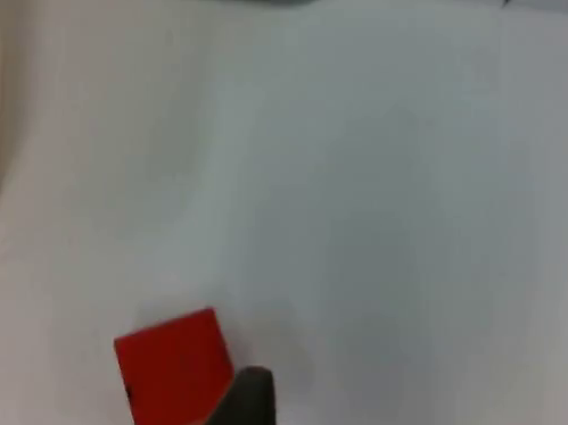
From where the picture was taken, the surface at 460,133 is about 43.7 cm away.
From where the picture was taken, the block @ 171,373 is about 30.1 cm away.
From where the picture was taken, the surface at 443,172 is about 42.2 cm away.
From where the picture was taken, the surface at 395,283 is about 38.4 cm away.
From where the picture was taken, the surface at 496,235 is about 40.1 cm away.
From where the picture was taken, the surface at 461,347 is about 36.7 cm away.
